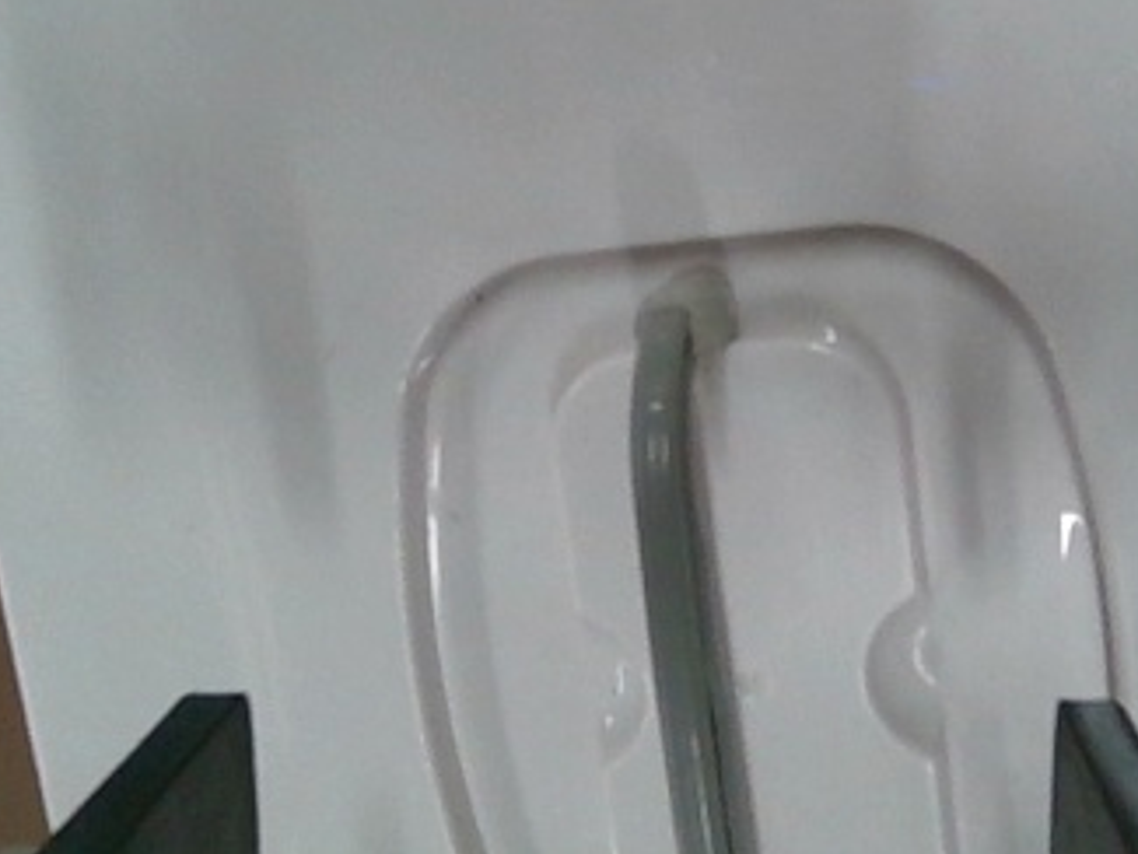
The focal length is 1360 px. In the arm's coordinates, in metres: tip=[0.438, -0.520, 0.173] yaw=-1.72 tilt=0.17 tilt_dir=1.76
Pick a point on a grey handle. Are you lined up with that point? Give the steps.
Grey handle: pixel (698, 705)
Going straight down, the gripper lands at: (690, 690)
Error right in the image ≈ 0.001 m
Error up in the image ≈ -0.002 m
Image right, in the arm's axes = (cos(yaw), sin(yaw)) = (cos(-1.72), sin(-1.72)) = (-0.149, -0.989)
Image up, in the arm's axes = (-sin(yaw), cos(yaw)) = (0.989, -0.149)
Move = error right × image right + error up × image up = 0.001 × (-0.149, -0.989) + (-0.002) × (0.989, -0.149) = (-0.002, -0.001) m
Target = tip + move = (0.438, -0.520) + (-0.002, -0.001) = (0.436, -0.521) m
Length of the move = √((-0.002)² + (-0.001)²) = 0.002 m
Lined up (within 0.02 m)? 0.002 < 0.02, so yes
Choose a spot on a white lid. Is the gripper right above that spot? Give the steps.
White lid: pixel (765, 75)
Going straight down, the gripper lands at: (690, 690)
Error right in the image ≈ 0.012 m
Error up in the image ≈ 0.083 m
Image right, in the arm's axes = (cos(yaw), sin(yaw)) = (cos(-1.72), sin(-1.72)) = (-0.149, -0.989)
Image up, in the arm's axes = (-sin(yaw), cos(yaw)) = (0.989, -0.149)
Move = error right × image right + error up × image up = 0.012 × (-0.149, -0.989) + 0.083 × (0.989, -0.149) = (0.080, -0.024) m
Target = tip + move = (0.438, -0.520) + (0.080, -0.024) = (0.518, -0.544) m
Length of the move = √(0.080² + (-0.024)²) = 0.084 m
Lined up (within 0.02 m)? 0.084 ≥ 0.02, so no
